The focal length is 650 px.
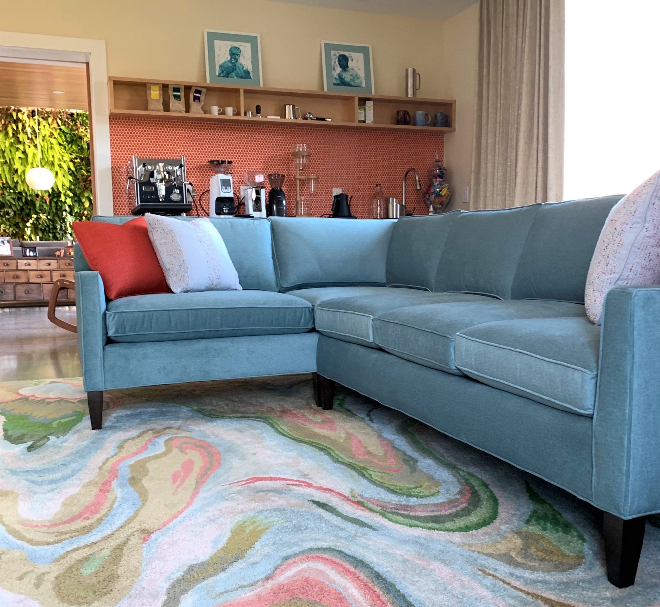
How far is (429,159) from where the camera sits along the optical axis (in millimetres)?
5754

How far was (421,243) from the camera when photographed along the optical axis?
120 inches

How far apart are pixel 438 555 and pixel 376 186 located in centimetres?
452

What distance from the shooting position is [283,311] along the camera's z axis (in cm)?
257

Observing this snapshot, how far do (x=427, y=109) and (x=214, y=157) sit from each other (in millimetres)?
1894

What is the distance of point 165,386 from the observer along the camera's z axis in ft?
9.99

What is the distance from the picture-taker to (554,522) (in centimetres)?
154

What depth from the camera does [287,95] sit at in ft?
17.4

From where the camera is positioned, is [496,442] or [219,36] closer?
[496,442]

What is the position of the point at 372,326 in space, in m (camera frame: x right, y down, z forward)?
(0.14, 0.08, 2.22)

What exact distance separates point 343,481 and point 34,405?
1.59 metres

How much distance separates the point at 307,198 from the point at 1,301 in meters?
4.46

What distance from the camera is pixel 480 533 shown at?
1485 millimetres

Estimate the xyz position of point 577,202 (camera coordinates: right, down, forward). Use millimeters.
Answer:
(874, -358, 2309)

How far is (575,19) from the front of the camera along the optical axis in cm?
418

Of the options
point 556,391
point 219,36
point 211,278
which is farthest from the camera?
point 219,36

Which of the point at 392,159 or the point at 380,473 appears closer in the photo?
the point at 380,473

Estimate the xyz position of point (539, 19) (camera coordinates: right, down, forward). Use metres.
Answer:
(1.40, -1.90, 4.37)

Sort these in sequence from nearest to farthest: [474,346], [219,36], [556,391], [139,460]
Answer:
[556,391], [474,346], [139,460], [219,36]

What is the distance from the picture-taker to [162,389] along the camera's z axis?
2.99 m

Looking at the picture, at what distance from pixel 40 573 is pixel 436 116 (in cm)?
495

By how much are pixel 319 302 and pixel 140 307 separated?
705 mm

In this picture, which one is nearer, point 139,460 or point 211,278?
point 139,460
